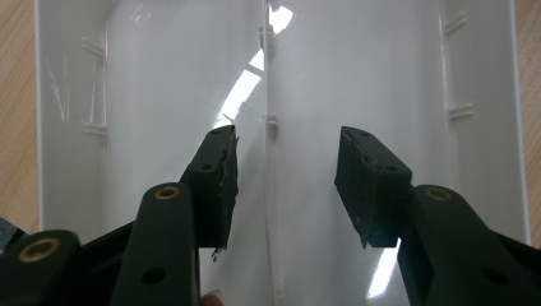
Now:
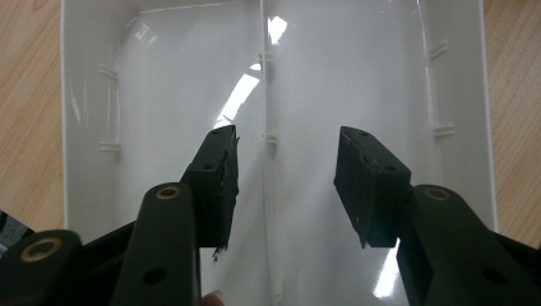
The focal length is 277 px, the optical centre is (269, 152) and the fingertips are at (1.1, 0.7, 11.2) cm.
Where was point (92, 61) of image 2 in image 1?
[74, 35]
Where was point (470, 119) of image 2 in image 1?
[492, 96]
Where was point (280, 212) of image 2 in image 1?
[281, 206]
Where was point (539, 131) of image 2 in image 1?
out of view
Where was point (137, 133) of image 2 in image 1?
[125, 117]
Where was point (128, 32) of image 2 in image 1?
[115, 6]
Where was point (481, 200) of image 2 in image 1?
[507, 187]
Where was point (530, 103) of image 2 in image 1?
out of view
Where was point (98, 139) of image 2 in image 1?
[81, 121]
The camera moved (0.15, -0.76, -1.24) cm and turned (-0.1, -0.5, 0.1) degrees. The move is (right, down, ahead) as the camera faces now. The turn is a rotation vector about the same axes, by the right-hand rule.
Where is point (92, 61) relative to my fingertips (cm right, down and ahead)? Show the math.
Match in image 1: (74, 35)
Lens distortion: small
Corrected for the turn = (74, 35) rotated by (0.1, 0.5, -0.1) degrees = (77, 35)
Disparity in y = 35 − 61 = -26 px
Pixels from centre = 35 − 152 = -117 px
Depth = (focal length × move down − pixels from centre × move ahead) ÷ disparity = (277 × (-0.76) − (-117) × (-1.24)) ÷ (-26) = (-210.52 − 145.08) ÷ (-26) = -355.6 ÷ (-26) = 13.7 cm
Right of the camera = (x − centre x) × depth ÷ focal length = (92 − 269) × 13.7 ÷ 277 = -8.8 cm
Down from the camera = (y − centre y) × depth ÷ focal length = (61 − 152) × 13.7 ÷ 277 = -4.5 cm
Offset = (right, down, depth) − fingertips = (-8.8, -4.5, 13.7) − (1.1, 0.7, 11.2) = (-9.9, -5.2, 2.5) cm
Would the fingertips close on that exact spot? no
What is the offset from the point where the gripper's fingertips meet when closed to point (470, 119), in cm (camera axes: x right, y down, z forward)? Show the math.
Match in image 1: (492, 96)
Lens distortion: small
Corrected for the turn = (492, 96) rotated by (0.1, 0.5, -0.1) degrees = (496, 95)
Disparity in x = 496 − 470 = 26 px
Pixels from centre = 496 − 269 = 227 px
Depth = (focal length × move right − pixels from centre × move ahead) ÷ disparity = (277 × 0.15 − 227 × (-1.24)) ÷ 26 = (41.55 − (-281.48)) ÷ 26 = 323.03 ÷ 26 = 12.4 cm
Right of the camera = (x − centre x) × depth ÷ focal length = (470 − 269) × 12.4 ÷ 277 = 9.0 cm
Down from the camera = (y − centre y) × depth ÷ focal length = (119 − 152) × 12.4 ÷ 277 = -1.5 cm
Offset = (right, down, depth) − fingertips = (9.0, -1.5, 12.4) − (1.1, 0.7, 11.2) = (7.9, -2.2, 1.2) cm
Would the fingertips close on that exact spot? no
